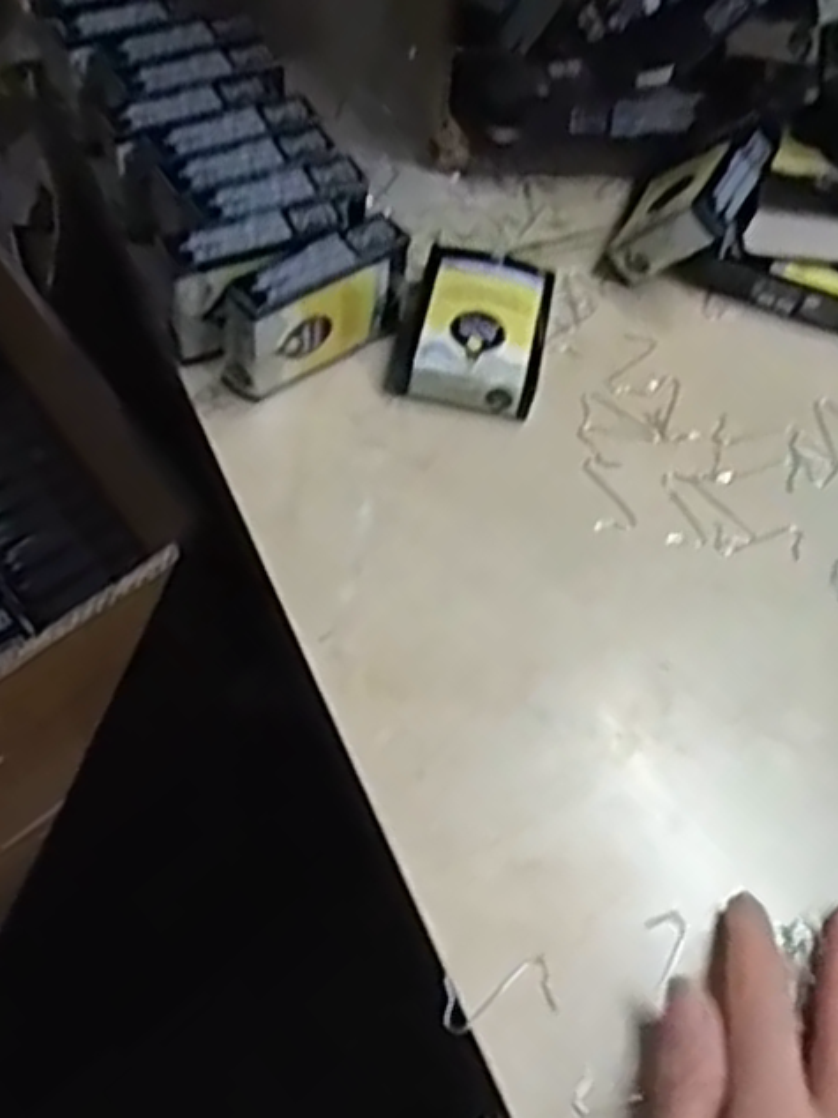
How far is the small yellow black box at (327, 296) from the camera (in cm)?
45.8
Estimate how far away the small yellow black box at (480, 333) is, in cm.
48.6
